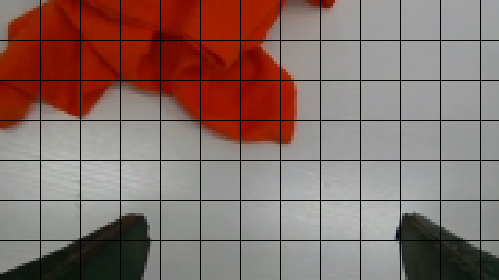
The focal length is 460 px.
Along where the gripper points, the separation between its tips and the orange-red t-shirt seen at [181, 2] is 7.7 inches.
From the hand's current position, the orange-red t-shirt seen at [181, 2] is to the left.
